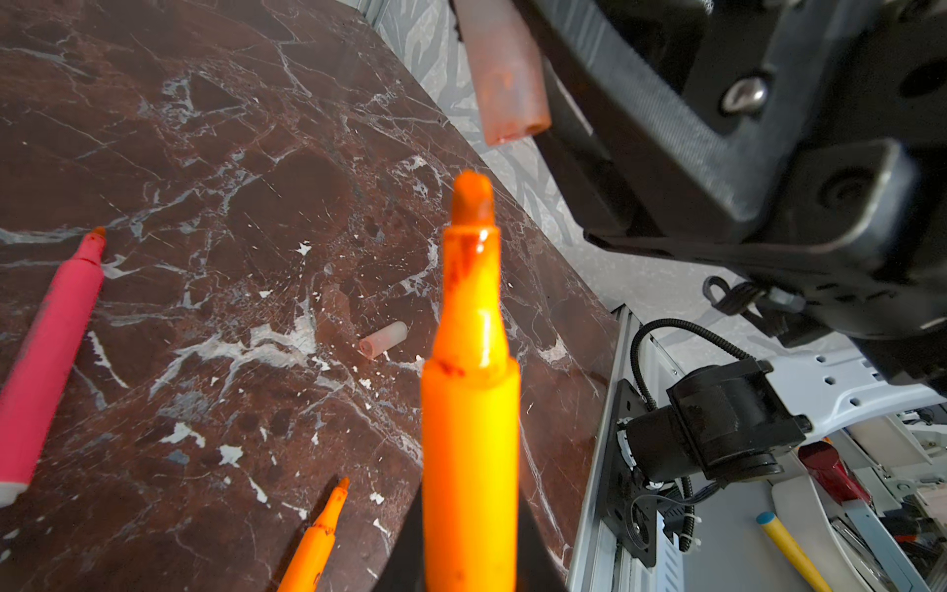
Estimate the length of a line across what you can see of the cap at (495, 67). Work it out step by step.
Physical size: about 1.5 cm
Opposite edges: (471, 74), (540, 57)
Apparent size = sqrt((540 - 471)^2 + (74 - 57)^2) = 71 px
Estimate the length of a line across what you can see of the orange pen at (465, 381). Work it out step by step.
Physical size: about 1.5 cm
Opposite edges: (421, 381), (520, 381)
Apparent size = 520 - 421 = 99 px
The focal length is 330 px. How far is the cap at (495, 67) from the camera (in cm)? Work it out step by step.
Distance from the camera = focal length * physical size / apparent size = 330 * 1.5 / 71 = 7.0 cm
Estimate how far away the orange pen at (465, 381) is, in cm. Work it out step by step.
Distance from the camera = focal length * physical size / apparent size = 330 * 1.5 / 99 = 5.0 cm
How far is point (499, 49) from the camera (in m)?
0.069
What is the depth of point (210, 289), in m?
0.202
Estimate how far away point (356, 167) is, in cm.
35.5
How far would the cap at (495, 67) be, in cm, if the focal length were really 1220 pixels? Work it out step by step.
Distance from the camera = focal length * physical size / apparent size = 1220 * 1.5 / 71 = 25.8 cm
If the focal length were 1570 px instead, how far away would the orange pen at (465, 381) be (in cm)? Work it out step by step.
Distance from the camera = focal length * physical size / apparent size = 1570 * 1.5 / 99 = 23.8 cm
